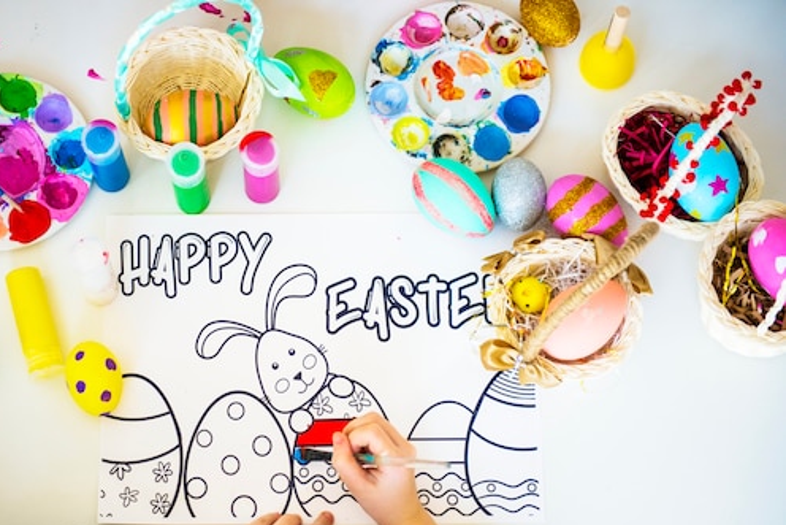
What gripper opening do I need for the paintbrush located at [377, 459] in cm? 0.7
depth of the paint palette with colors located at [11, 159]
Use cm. 96.0
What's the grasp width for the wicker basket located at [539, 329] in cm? 10.3
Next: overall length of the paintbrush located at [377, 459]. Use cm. 10.5
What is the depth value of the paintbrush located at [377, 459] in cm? 88.2
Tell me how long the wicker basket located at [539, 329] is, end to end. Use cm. 14.8
